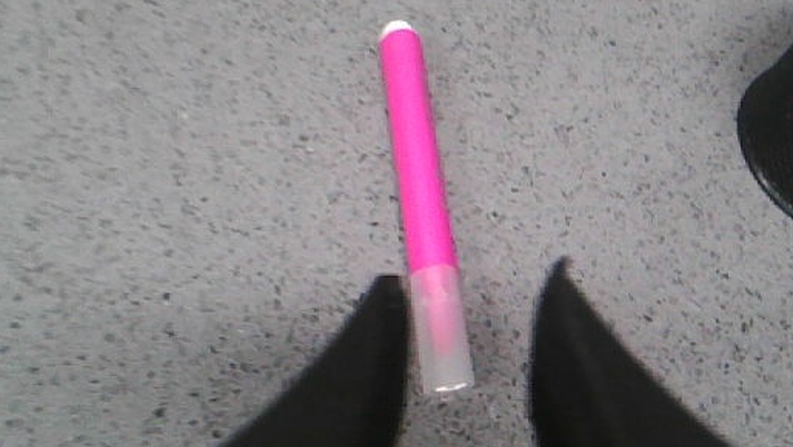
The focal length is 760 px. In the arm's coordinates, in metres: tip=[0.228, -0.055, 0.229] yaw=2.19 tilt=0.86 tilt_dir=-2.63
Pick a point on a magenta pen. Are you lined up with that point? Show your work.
Magenta pen: at (418, 184)
Spot straight below the gripper: (401, 424)
Offset right in the image: about -0.001 m
Offset up in the image: about 0.072 m
Image right, in the arm's axes = (cos(yaw), sin(yaw)) = (cos(2.19), sin(2.19)) = (-0.580, 0.814)
Image up, in the arm's axes = (-sin(yaw), cos(yaw)) = (-0.814, -0.580)
Move = offset right * image right + offset up * image up = -0.001 * (-0.580, 0.814) + 0.072 * (-0.814, -0.580) = (-0.058, -0.043) m
Goal = tip + move = (0.228, -0.055) + (-0.058, -0.043) = (0.170, -0.098) m
Distance to move = sqrt((-0.058)^2 + (-0.043)^2) = 0.072 m
Lined up (within 0.02 m)? 0.072 >= 0.02, so no
